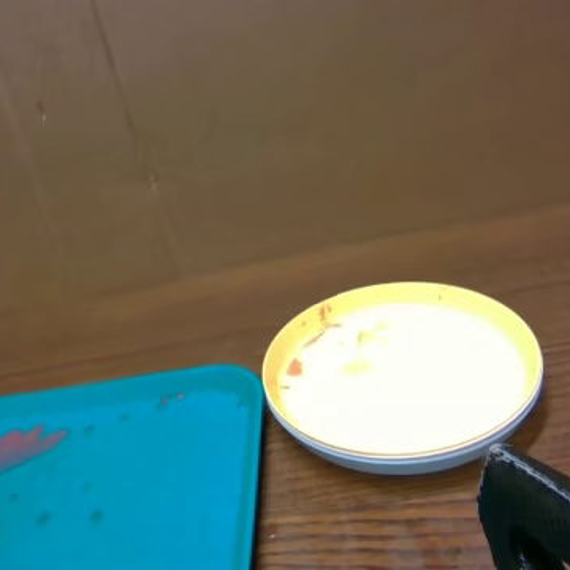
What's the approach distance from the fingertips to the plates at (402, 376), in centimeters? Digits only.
23.6
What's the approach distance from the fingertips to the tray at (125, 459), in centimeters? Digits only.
21.1
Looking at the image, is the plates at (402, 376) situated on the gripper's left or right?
right
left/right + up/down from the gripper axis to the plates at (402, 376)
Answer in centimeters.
right 12.1 and down 14.2
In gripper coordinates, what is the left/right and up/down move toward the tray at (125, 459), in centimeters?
left 7.7 and down 19.8
